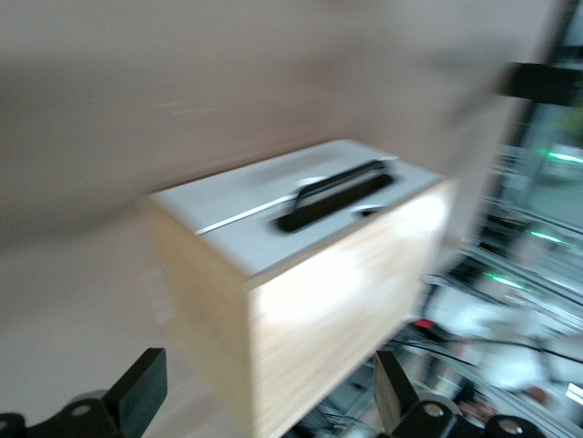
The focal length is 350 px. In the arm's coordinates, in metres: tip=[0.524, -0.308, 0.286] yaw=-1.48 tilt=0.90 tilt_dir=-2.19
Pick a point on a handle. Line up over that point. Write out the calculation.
Handle: pixel (301, 216)
Going straight down, the gripper lands at: (75, 163)
Gap right in the picture ≈ 0.147 m
Gap up in the picture ≈ -0.058 m
Picture right, in the arm's axes = (cos(yaw), sin(yaw)) = (cos(-1.48), sin(-1.48)) = (0.091, -0.996)
Picture up, in the arm's axes = (-sin(yaw), cos(yaw)) = (0.996, 0.091)
Move = gap right × picture right + gap up × picture up = 0.147 × (0.091, -0.996) + (-0.058) × (0.996, 0.091) = (-0.044, -0.152) m
Target = tip + move = (0.524, -0.308) + (-0.044, -0.152) = (0.480, -0.460) m
Distance to move = √((-0.044)² + (-0.152)²) = 0.158 m
Lined up before moving (within 0.02 m)? 0.158 ≥ 0.02, so no
